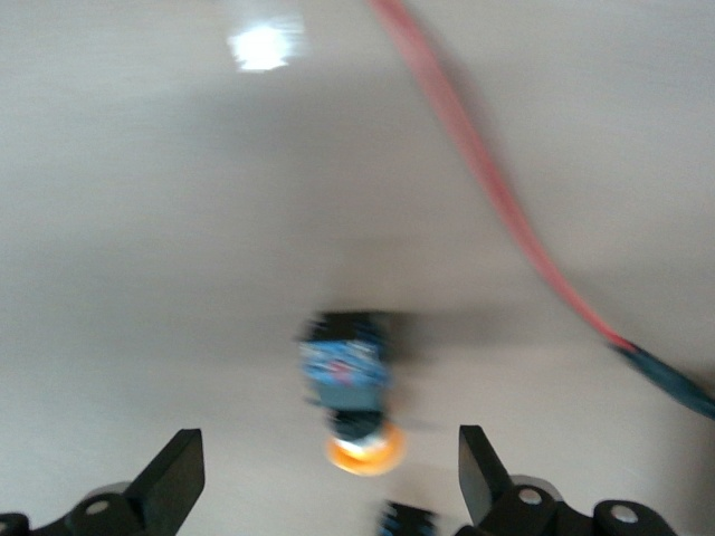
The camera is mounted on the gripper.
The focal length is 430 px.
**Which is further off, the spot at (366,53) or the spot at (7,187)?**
The spot at (7,187).

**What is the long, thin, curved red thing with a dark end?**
A cable

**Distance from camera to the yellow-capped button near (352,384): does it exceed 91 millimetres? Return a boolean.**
True

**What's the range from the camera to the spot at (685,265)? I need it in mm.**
~171 millimetres.

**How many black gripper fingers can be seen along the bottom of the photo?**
There are two black gripper fingers.

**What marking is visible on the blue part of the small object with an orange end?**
A blurry reddish patch

